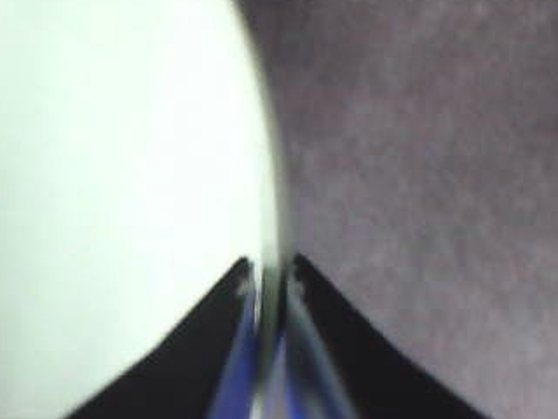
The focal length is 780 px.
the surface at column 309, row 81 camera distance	34.8 centimetres.
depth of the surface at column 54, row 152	18.3 centimetres.
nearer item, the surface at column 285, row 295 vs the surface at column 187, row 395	The surface at column 187, row 395.
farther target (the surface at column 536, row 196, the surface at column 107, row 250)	The surface at column 536, row 196.
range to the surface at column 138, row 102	16.5 centimetres.
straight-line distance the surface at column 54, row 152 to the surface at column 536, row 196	19.1 centimetres.
